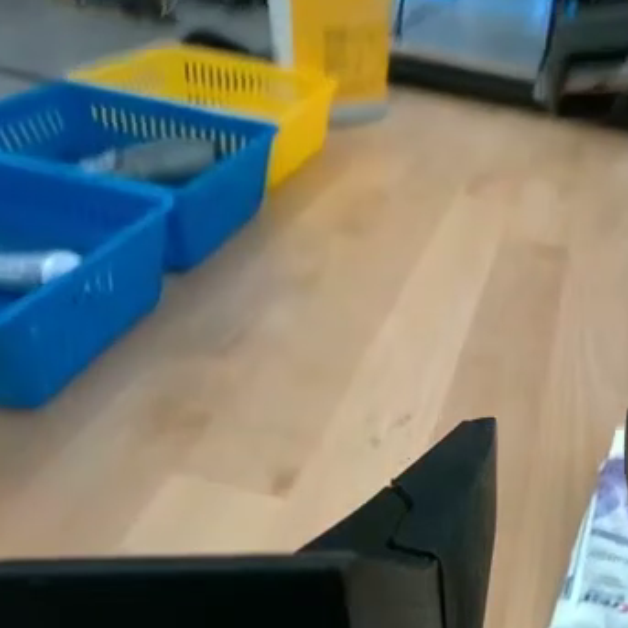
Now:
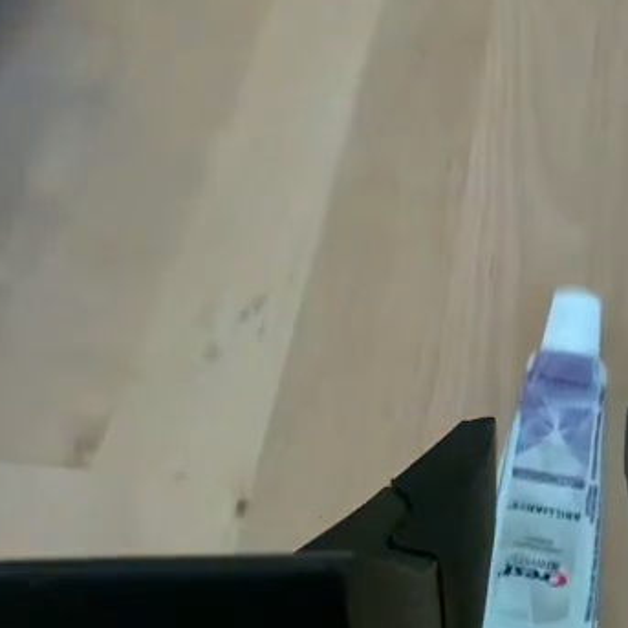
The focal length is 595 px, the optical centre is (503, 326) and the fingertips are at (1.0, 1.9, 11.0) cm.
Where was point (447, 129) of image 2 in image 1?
[535, 337]
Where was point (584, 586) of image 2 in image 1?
out of view
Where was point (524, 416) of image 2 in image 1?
[599, 495]
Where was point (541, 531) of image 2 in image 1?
[612, 573]
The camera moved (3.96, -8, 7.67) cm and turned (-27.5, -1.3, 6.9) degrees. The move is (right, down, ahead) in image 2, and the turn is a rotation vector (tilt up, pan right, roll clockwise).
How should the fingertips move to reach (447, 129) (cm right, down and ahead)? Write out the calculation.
In image 1: (535, 337)
Lens distortion: small
With the camera's turn undone = (535, 337) rotated by (27.5, 1.3, -6.9) degrees = (536, 25)
Disparity in y = 25 - 129 = -104 px
Pixels from centre = 25 - 326 = -301 px
Depth = (focal length * move down - pixels from centre * move ahead) / disparity = (595 * (-8) - (-301) * 7.67) / (-104) = (-4760 - (-2308.67)) / (-104) = -2451.33 / (-104) = 23.6 cm
Right of the camera = (x - centre x) * depth / focal length = (447 - 503) * 23.6 / 595 = -2.2 cm
Down from the camera = (y - centre y) * depth / focal length = (129 - 326) * 23.6 / 595 = -7.8 cm
Offset = (right, down, depth) - fingertips = (-2.2, -7.8, 23.6) - (1.0, 1.9, 11.0) = (-3.2, -9.7, 12.6) cm
Between the fingers? no
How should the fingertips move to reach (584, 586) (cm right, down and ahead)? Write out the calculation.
In image 1: out of view, so can't triangulate
Depth by eye: about 15.5 cm
Right of the camera = (x - centre x) * depth / focal length = (584 - 503) * 15.5 / 595 = 2.1 cm
Down from the camera = (y - centre y) * depth / focal length = (586 - 326) * 15.5 / 595 = 6.8 cm
Offset = (right, down, depth) - fingertips = (2.1, 6.8, 15.5) - (1.0, 1.9, 11.0) = (1.1, 4.9, 4.5) cm
Between the fingers? no
